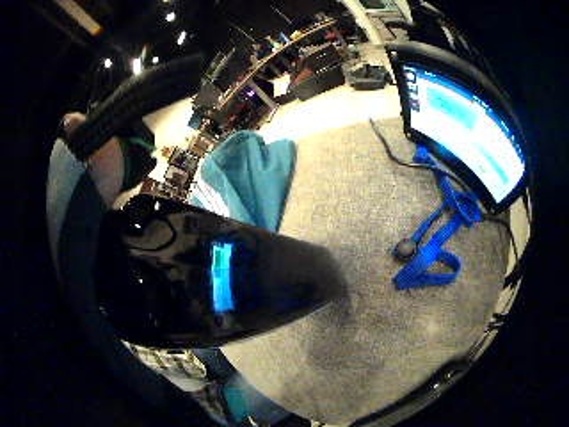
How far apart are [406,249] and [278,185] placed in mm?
167

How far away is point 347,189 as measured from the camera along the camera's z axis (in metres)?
0.14

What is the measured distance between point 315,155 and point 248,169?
10.6 cm

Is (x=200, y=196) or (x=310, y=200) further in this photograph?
(x=200, y=196)

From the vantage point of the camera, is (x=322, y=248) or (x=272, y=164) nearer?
(x=322, y=248)

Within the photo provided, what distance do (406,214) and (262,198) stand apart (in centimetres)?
17.4

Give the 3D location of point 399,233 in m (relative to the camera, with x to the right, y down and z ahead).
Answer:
(0.097, 0.025, 0.095)

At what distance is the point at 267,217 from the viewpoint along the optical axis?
0.604ft

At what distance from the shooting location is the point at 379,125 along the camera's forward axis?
136 mm

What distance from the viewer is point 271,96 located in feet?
6.07

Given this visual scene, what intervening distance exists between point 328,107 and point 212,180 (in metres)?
1.38

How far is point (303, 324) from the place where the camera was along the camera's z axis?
0.11m

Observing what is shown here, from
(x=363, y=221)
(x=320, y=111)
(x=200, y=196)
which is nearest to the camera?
(x=363, y=221)

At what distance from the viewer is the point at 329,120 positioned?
1.03 meters

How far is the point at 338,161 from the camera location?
0.16 m

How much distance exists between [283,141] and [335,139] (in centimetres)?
9.0

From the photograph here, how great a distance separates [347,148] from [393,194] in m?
0.09

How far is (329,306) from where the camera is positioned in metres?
0.11

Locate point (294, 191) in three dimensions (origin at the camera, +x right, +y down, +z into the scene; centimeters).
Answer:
(0.8, -2.0, 18.9)

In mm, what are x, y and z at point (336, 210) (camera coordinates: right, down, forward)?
(52, 6, 141)

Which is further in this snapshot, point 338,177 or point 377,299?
point 338,177

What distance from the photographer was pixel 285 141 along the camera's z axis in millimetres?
219

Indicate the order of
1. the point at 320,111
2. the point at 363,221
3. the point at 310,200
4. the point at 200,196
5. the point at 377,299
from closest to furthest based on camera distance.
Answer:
the point at 377,299 → the point at 363,221 → the point at 310,200 → the point at 200,196 → the point at 320,111
